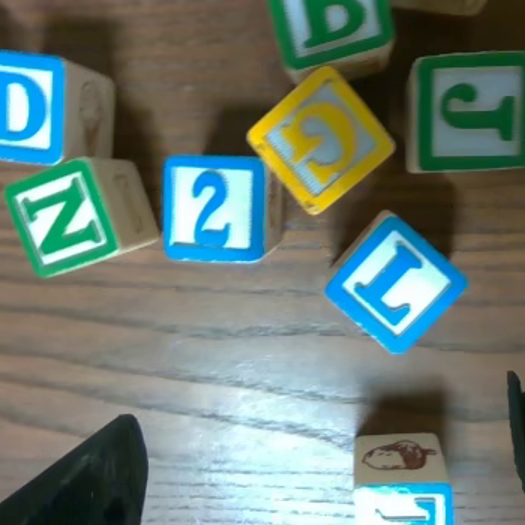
<question>How much jaw opening does the yellow cube at (321, 141) require?</question>
<answer>3 centimeters</answer>
<question>From this photo, how wide is the blue-faced cube at (395, 287)?</question>
<answer>3 centimeters</answer>
<question>If you measured straight from the blue-faced cube at (395, 287) to the blue block at (14, 80) with a ruler, what would you get?</question>
<answer>12 centimeters</answer>
<question>Looking at this photo, what's the depth of the blue block at (14, 80)?</question>
<answer>14 centimeters</answer>
